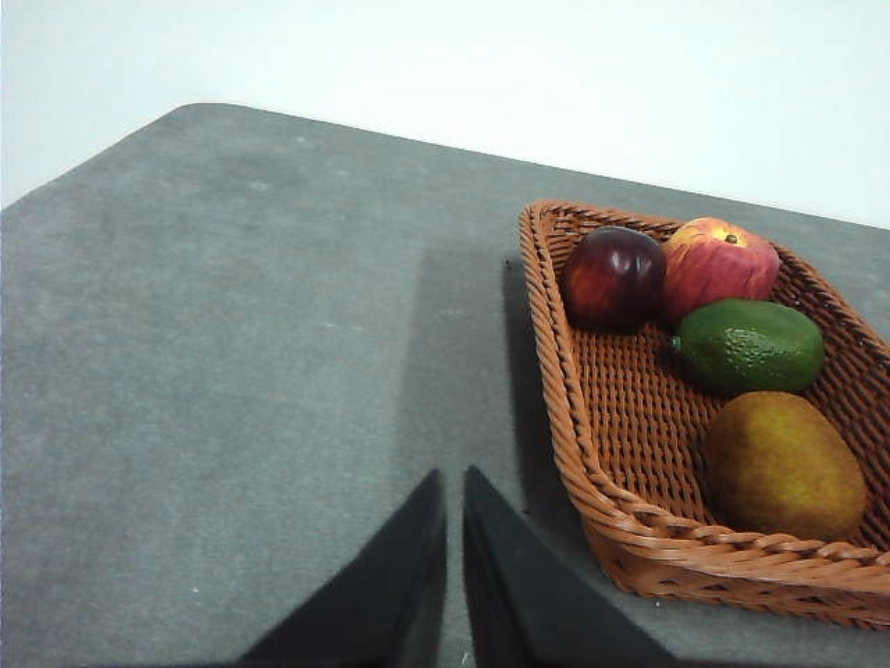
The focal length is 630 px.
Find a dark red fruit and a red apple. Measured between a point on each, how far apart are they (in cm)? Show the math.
Dark red fruit: pixel (612, 277), depth ≈ 36.6 cm
Red apple: pixel (716, 266), depth ≈ 37.1 cm
Offset in the image plane ≈ 6.2 cm
Depth offset = 37.1 - 36.6 = 0.5 cm
Total distance = sqrt(offset in the image plane^2 + depth offset^2) = sqrt(6.2^2 + 0.5^2) = 6.2 cm
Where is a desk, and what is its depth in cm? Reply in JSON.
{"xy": [224, 348], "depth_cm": 32.6}
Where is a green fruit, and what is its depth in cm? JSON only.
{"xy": [747, 345], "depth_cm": 33.3}
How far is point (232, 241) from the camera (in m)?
0.422
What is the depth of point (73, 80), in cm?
65.1
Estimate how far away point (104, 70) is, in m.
0.647
